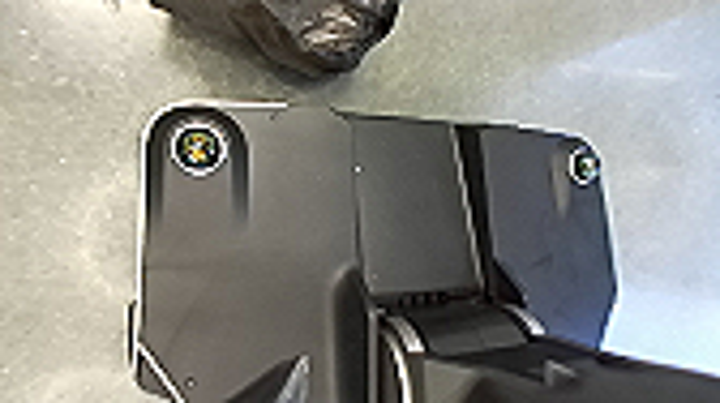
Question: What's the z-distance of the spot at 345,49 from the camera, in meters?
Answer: Approx. 0.590 metres

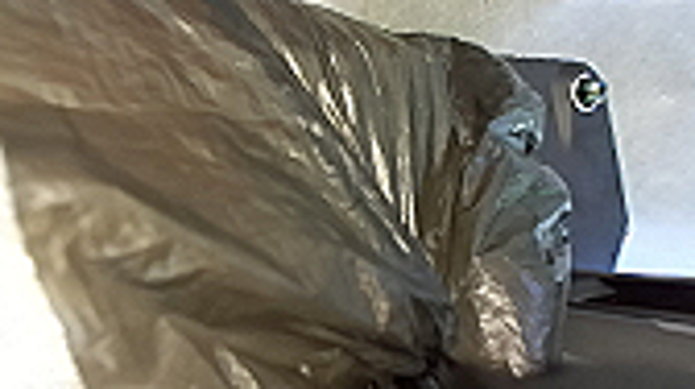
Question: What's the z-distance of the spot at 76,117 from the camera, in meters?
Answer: Approx. 0.112 metres

